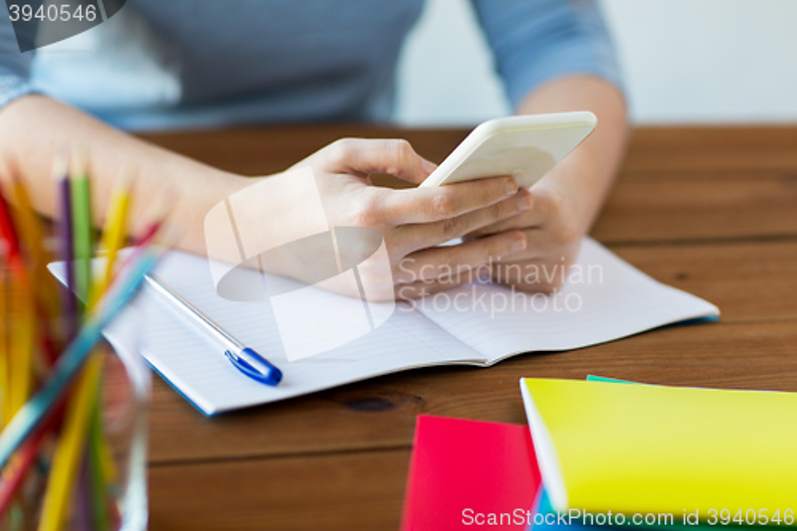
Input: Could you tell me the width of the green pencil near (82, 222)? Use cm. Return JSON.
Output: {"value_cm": 0.6}
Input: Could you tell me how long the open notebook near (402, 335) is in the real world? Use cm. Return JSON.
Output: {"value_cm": 30.2}
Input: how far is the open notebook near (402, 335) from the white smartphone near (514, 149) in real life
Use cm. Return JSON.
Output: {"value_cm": 10.6}
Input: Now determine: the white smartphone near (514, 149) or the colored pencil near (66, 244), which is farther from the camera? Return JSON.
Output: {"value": "white smartphone"}
